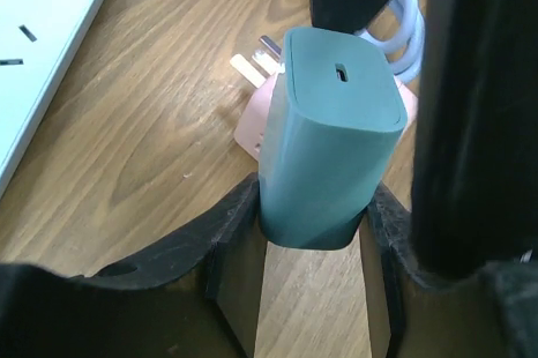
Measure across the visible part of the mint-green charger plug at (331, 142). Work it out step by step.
Physical span ≈ 5.7 cm
Opposite edges: (309, 249), (354, 35)
Span in pixels = sqrt((354 - 309)^2 + (249 - 35)^2) = 219 px
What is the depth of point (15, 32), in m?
0.173
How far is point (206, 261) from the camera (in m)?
0.079
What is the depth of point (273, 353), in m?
0.195
